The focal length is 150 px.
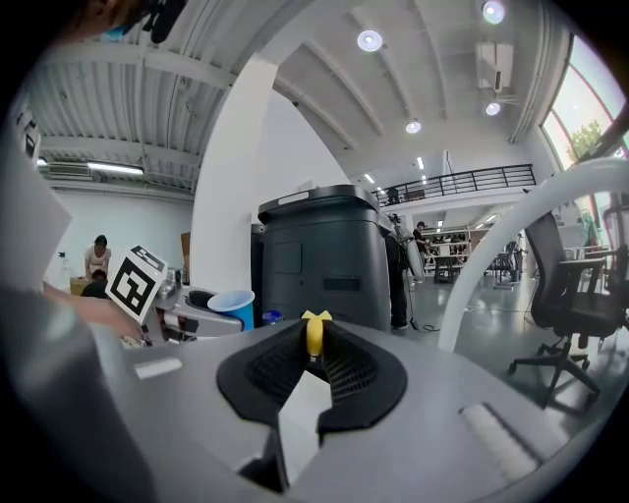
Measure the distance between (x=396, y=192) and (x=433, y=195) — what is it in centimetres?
141.0

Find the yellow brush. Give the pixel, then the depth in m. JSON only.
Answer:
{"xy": [313, 334], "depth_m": 0.093}

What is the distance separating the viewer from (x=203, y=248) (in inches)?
18.34

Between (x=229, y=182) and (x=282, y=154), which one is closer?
(x=229, y=182)

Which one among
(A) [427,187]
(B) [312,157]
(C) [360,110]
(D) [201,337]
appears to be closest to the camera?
(D) [201,337]

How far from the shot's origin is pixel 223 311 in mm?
175

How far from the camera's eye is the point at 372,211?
1.632 feet

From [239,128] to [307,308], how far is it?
873 millimetres

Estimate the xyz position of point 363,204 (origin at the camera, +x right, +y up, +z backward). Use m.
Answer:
(0.154, 0.137, -0.476)

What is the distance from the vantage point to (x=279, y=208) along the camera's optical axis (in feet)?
1.776

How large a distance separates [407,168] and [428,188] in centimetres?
110.7

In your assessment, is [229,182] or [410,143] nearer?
[229,182]

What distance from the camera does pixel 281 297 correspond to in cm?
56.6

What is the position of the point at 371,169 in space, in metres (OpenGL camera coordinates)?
(2.087, 2.963, -5.215)

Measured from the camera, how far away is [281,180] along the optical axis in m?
1.827

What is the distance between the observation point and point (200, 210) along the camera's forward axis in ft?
1.499

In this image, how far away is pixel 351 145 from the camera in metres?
5.076

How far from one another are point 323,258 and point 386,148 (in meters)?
6.101
